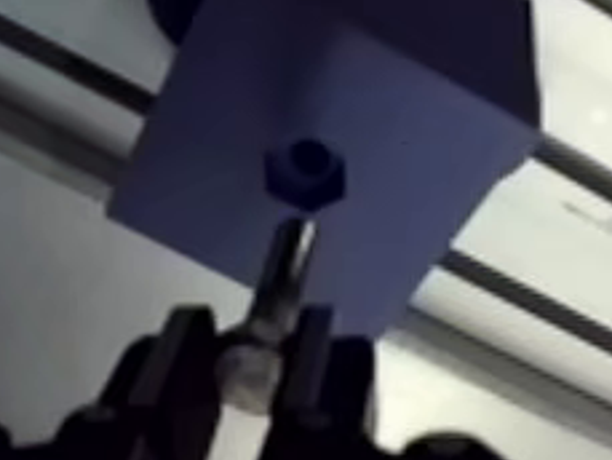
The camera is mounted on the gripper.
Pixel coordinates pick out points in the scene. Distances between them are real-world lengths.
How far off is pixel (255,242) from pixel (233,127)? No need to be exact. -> ~3 centimetres.
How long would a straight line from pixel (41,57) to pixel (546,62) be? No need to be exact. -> ~15 centimetres.
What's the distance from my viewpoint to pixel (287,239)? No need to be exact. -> ~20 centimetres.
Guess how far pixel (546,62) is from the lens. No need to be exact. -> ~28 centimetres.
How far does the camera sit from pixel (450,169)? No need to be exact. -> ~22 centimetres.
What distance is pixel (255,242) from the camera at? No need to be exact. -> ~24 centimetres.
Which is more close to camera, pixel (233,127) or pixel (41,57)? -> Pixel (233,127).
